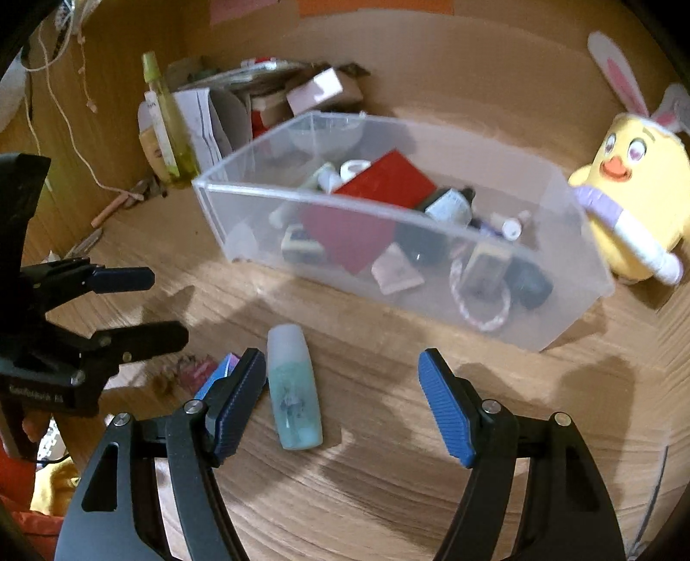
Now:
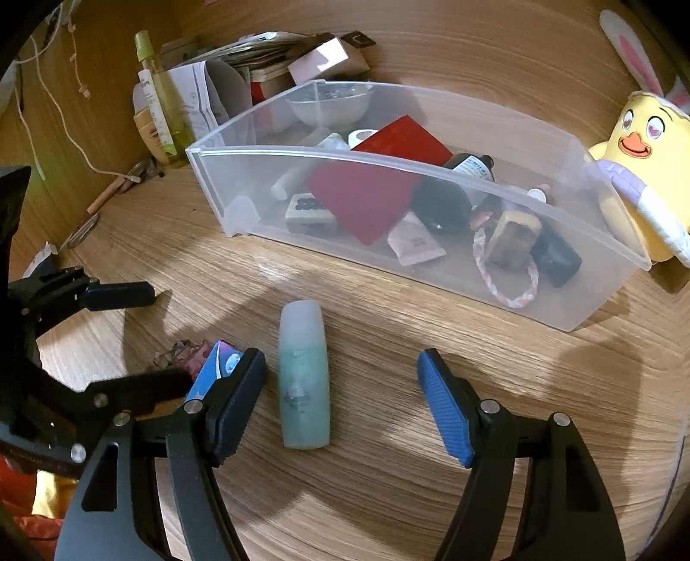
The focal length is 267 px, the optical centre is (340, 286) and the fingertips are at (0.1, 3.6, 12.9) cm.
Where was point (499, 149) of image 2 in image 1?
[484, 177]
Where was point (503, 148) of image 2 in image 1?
[488, 176]
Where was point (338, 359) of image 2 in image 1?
[326, 374]
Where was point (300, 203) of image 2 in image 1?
[294, 234]
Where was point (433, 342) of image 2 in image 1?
[410, 361]
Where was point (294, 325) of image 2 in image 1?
[282, 346]
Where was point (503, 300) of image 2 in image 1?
[474, 324]
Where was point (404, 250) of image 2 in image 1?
[386, 279]
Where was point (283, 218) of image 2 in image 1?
[279, 247]
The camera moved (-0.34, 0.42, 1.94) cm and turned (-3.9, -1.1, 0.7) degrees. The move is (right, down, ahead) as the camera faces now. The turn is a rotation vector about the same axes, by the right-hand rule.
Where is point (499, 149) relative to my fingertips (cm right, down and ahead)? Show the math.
Same point in image 1: (484, 177)
Lens distortion: too large to triangulate
Depth by eye ≈ 18.6 cm
Right of the camera ≈ 14.3 cm
Down from the camera ≈ -12.3 cm
From the fingertips = (right, down, depth) - fingertips = (14.3, -12.3, 18.6) - (0.1, 3.6, 12.9) = (14.2, -15.9, 5.7) cm
Would the fingertips close on that exact spot? no
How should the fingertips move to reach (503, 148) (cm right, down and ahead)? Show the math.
Same point in image 1: (488, 176)
Lens distortion: too large to triangulate
Depth by eye ≈ 18.3 cm
Right of the camera ≈ 14.7 cm
Down from the camera ≈ -12.4 cm
From the fingertips = (right, down, depth) - fingertips = (14.7, -12.4, 18.3) - (0.1, 3.6, 12.9) = (14.6, -16.0, 5.4) cm
Would the fingertips close on that exact spot? no
